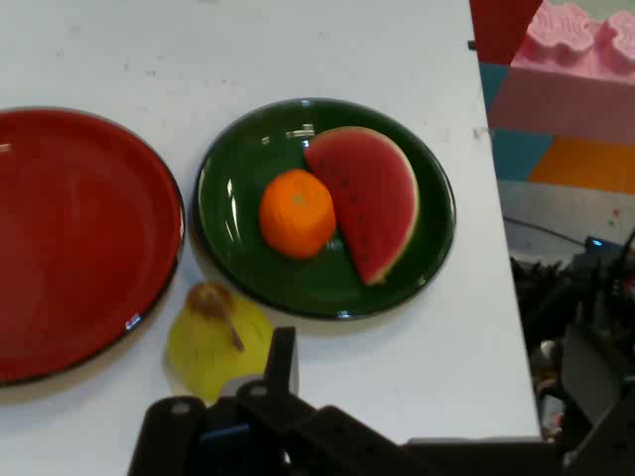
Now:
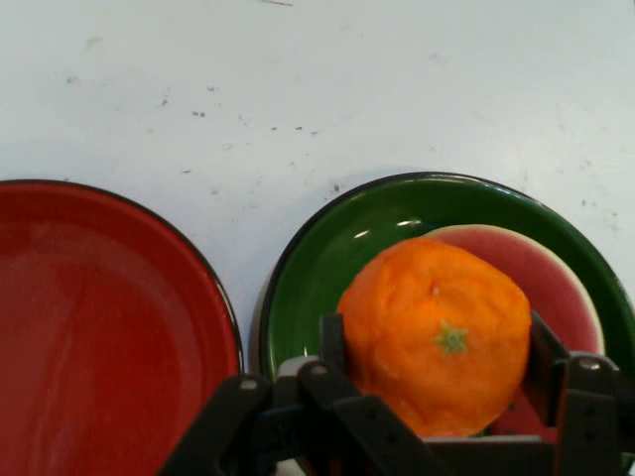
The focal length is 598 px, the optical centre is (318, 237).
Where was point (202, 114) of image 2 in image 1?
[154, 72]
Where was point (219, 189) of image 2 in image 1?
[166, 119]
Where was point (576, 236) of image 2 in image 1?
[409, 133]
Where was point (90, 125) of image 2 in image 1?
[72, 81]
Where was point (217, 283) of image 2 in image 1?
[167, 169]
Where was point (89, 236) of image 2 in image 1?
[75, 143]
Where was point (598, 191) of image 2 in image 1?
[434, 115]
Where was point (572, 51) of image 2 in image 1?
[421, 26]
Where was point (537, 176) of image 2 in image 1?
[392, 106]
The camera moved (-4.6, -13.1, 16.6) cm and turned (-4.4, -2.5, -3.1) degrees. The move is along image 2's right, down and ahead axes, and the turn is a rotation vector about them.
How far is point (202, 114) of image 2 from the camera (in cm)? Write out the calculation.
Match in image 1: (154, 72)
Lens distortion: small
With the camera's turn undone = (154, 72) rotated by (4.4, 2.5, 3.1) degrees = (189, 15)
Shift in y = 15 - 114 = -99 px
Pixels from centre = 15 - 237 = -222 px
Depth = (focal length * move down - pixels from centre * move ahead) / shift = (598 * (-13.1) - (-222) * 16.6) / (-99) = (-7833.8 - (-3685.2)) / (-99) = -4148.6 / (-99) = 41.9 cm
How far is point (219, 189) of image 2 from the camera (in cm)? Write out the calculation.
Match in image 1: (166, 119)
Lens distortion: small
With the camera's turn undone = (166, 119) rotated by (4.4, 2.5, 3.1) degrees = (199, 64)
Shift in y = 64 - 189 = -125 px
Pixels from centre = 64 - 237 = -173 px
Depth = (focal length * move down - pixels from centre * move ahead) / shift = (598 * (-13.1) - (-173) * 16.6) / (-125) = (-7833.8 - (-2871.8)) / (-125) = -4962 / (-125) = 39.7 cm
